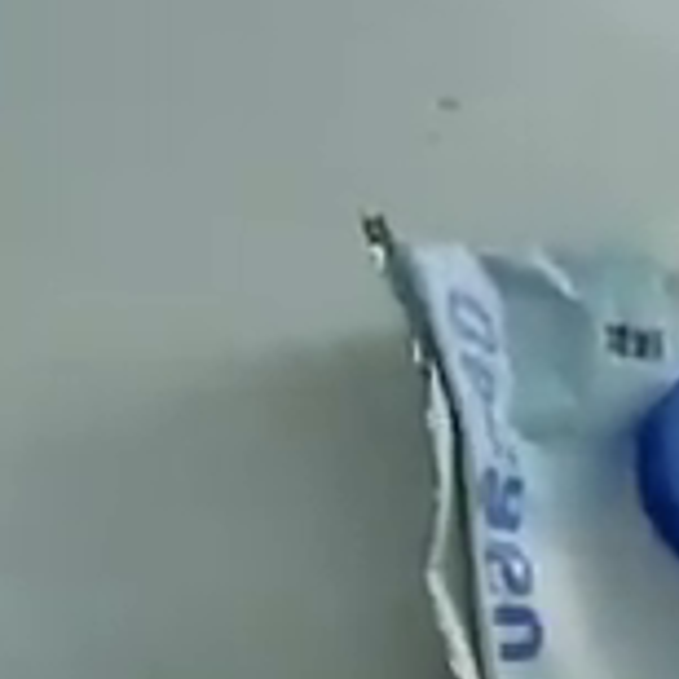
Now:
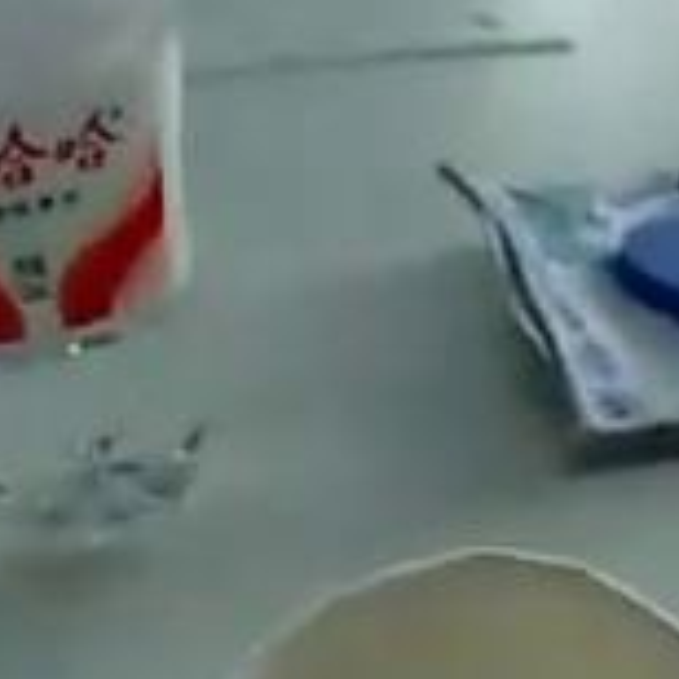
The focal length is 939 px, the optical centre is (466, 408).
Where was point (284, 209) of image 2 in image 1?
[110, 167]
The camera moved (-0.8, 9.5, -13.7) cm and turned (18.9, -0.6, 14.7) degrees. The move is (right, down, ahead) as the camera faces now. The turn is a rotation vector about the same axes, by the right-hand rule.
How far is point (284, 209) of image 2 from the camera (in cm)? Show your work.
Same point in image 1: (110, 167)
Lens distortion: too large to triangulate
Depth by eye ≈ 30.7 cm
